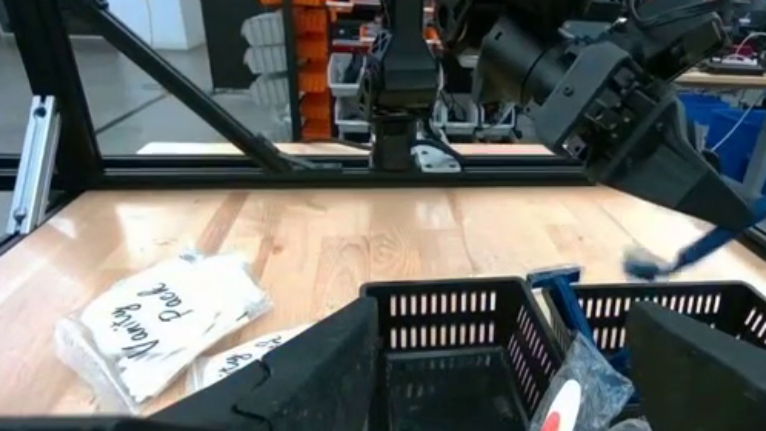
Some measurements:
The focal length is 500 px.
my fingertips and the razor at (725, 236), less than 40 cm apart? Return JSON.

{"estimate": true}

